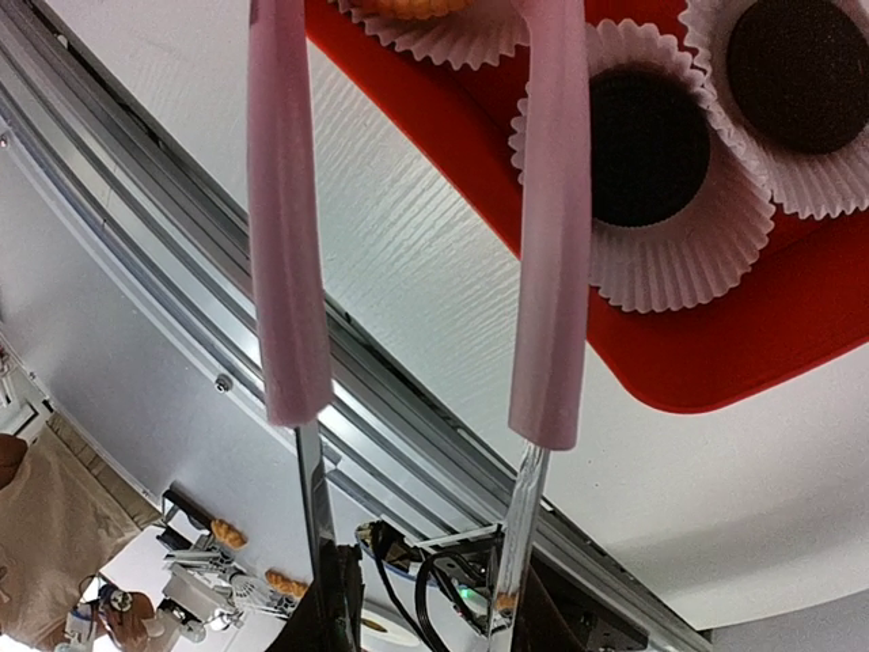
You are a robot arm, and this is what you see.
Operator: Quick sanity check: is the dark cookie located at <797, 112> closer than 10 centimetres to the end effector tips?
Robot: no
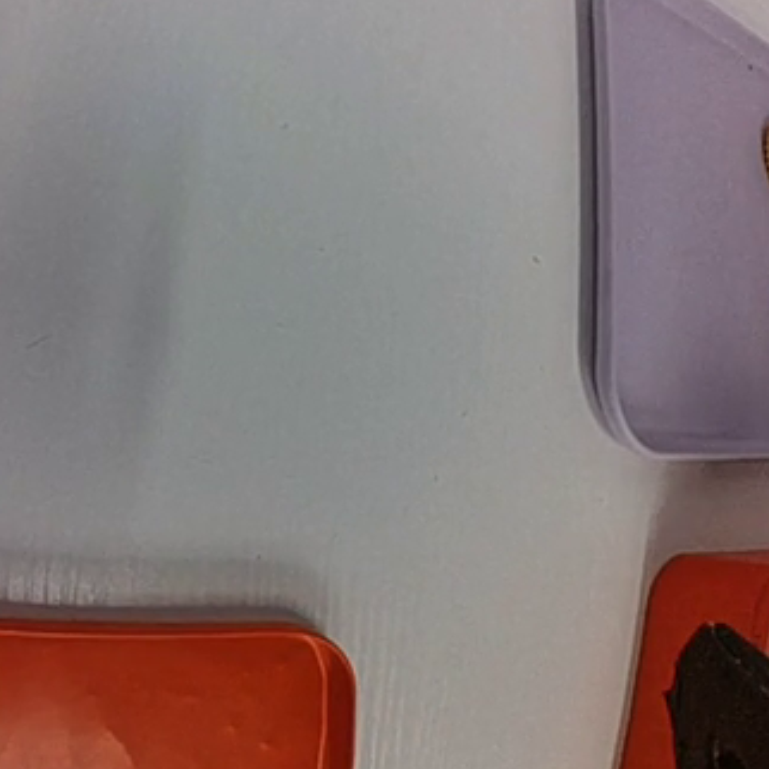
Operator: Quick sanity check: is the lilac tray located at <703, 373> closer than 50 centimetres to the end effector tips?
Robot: yes
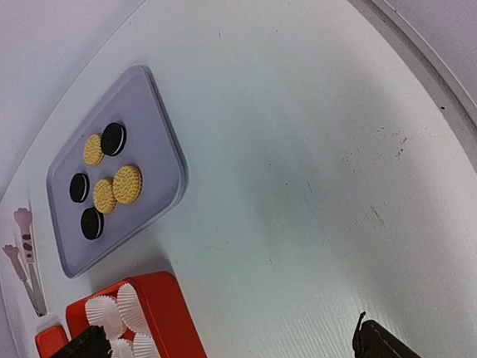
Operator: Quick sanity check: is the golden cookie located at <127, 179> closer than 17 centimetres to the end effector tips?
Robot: no
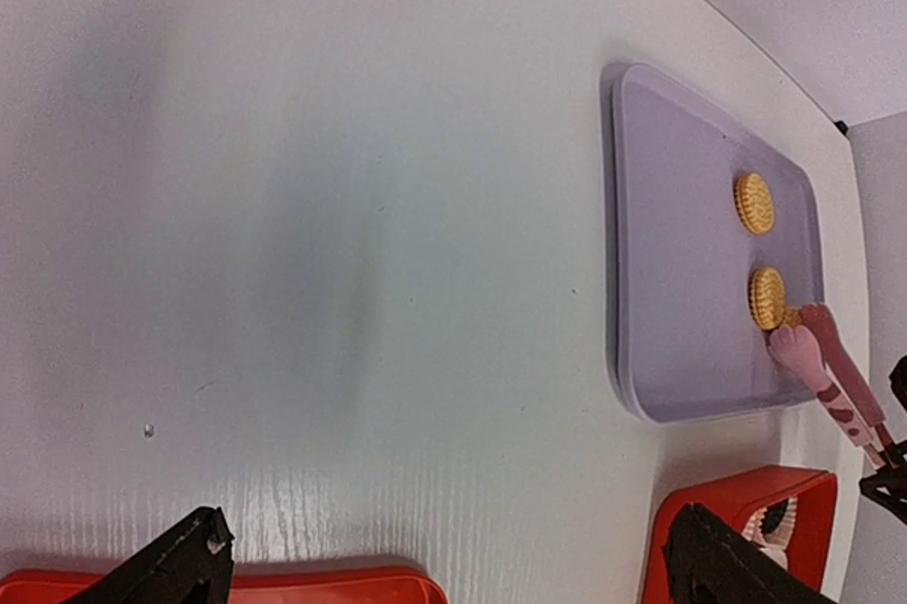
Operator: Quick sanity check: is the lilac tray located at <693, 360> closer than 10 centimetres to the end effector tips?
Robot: no
